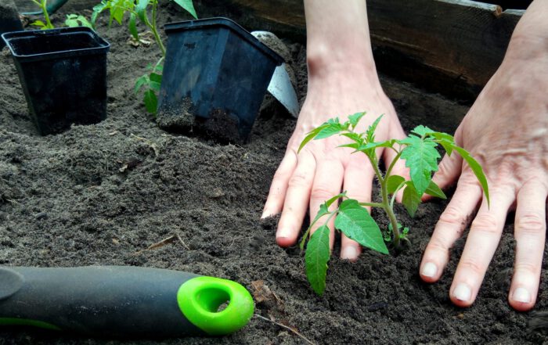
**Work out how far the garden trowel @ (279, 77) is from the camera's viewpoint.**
approx. 73.5 centimetres

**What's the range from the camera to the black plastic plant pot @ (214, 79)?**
approx. 64.4 centimetres

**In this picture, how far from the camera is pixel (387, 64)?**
approx. 73.7 centimetres

